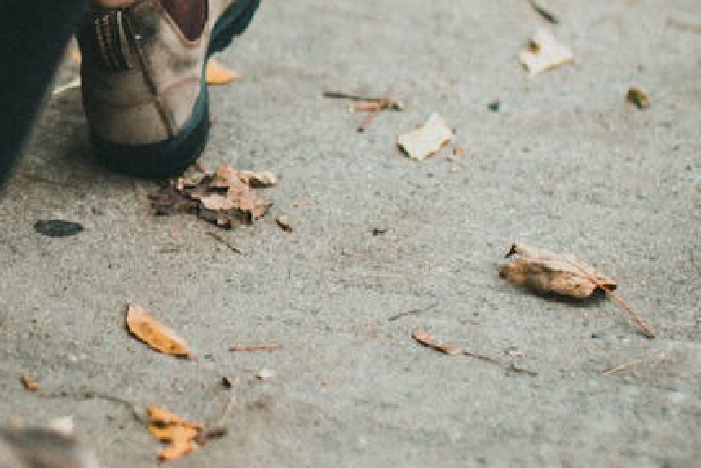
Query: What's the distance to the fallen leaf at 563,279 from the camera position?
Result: approx. 66.3 inches
